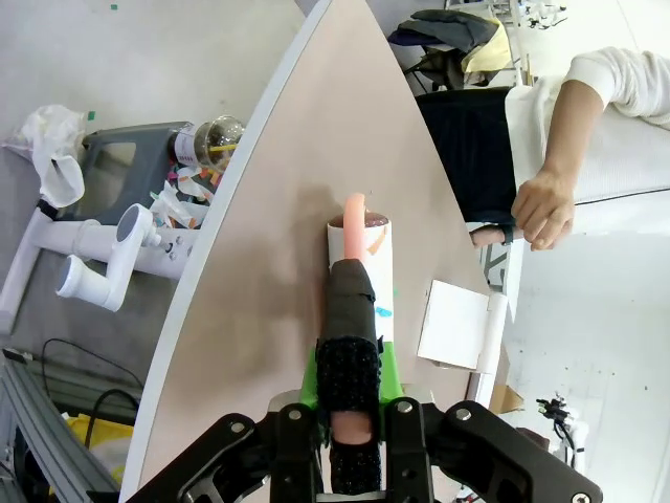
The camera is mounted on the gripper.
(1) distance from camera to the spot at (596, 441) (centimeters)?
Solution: Around 301 centimeters.
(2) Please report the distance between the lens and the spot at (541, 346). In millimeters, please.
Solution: Its depth is about 3771 millimeters.
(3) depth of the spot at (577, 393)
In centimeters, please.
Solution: That's 334 centimeters.
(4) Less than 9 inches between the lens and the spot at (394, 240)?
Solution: No.
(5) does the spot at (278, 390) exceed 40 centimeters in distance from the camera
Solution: No.
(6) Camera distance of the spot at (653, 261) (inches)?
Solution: Its depth is about 108 inches.
